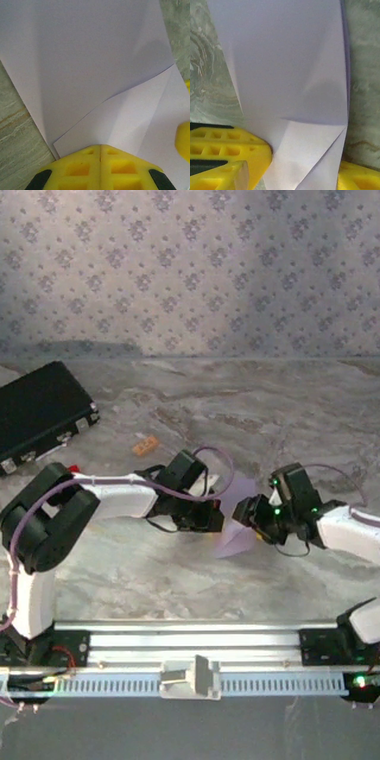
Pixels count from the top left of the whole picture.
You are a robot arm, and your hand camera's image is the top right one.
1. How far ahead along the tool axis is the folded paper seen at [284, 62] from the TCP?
Still 4 cm.
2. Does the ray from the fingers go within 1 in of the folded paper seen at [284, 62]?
nope
